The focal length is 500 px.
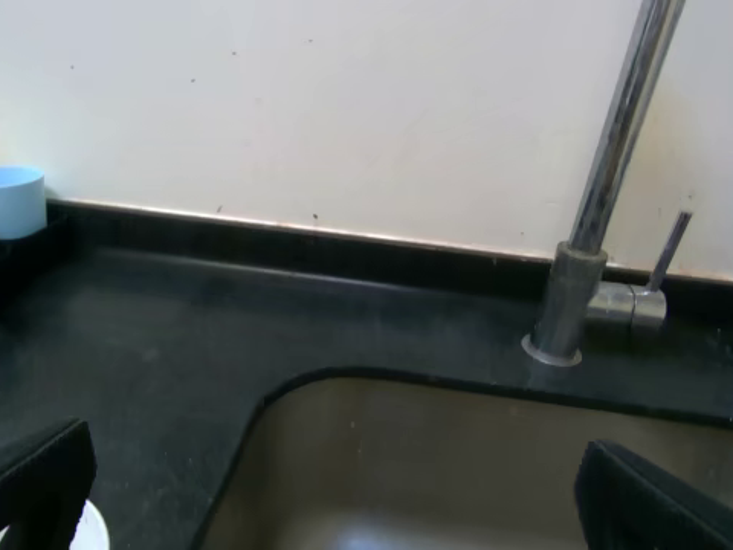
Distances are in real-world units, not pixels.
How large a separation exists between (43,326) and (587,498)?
430 mm

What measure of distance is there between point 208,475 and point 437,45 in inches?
14.80

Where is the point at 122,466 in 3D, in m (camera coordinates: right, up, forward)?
(-0.142, -0.112, 0.281)

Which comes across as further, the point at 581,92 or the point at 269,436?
the point at 581,92

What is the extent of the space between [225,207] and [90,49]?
18.8cm

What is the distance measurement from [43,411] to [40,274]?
0.202 m

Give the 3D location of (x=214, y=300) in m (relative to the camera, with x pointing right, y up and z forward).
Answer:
(-0.142, -0.024, 0.459)

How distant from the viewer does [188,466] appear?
0.939ft

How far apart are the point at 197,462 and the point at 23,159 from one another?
40.8 cm

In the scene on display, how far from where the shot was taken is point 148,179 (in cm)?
50.1

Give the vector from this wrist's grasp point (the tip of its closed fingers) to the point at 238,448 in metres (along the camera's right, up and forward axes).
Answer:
(-0.073, -0.076, 0.204)

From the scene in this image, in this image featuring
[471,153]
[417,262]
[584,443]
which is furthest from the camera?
[417,262]

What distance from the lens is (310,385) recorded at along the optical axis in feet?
1.222

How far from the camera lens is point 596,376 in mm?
411

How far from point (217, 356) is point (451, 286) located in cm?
24.2

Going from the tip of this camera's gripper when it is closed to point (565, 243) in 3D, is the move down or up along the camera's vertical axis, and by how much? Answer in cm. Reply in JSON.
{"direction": "up", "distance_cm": 5.6}

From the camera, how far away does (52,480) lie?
80mm

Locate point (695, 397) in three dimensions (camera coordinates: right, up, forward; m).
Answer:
(0.254, -0.095, 0.400)

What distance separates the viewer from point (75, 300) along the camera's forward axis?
0.435 meters

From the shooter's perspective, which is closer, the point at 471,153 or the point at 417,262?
the point at 471,153

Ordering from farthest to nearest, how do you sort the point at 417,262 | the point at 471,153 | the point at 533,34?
the point at 417,262 → the point at 471,153 → the point at 533,34

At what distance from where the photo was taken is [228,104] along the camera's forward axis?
1.517 feet

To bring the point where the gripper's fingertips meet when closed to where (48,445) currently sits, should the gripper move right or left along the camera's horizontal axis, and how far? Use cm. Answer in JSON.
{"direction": "left", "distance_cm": 4.8}

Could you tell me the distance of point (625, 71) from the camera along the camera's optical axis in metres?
0.334

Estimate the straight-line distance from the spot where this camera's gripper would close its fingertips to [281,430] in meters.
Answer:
0.268

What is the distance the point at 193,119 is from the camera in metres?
0.471

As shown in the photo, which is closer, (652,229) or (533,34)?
(533,34)
